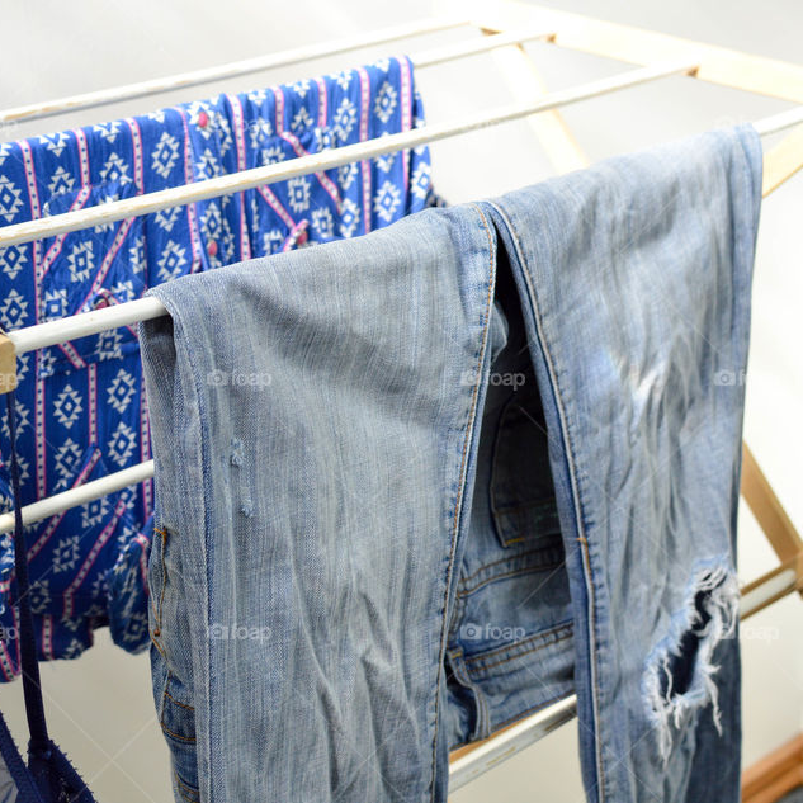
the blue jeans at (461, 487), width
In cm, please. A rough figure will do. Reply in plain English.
I'd put it at 39 cm.

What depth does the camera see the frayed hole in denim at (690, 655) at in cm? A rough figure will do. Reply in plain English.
Somewhere near 100 cm.

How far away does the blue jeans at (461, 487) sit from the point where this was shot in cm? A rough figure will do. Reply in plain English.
Around 86 cm.

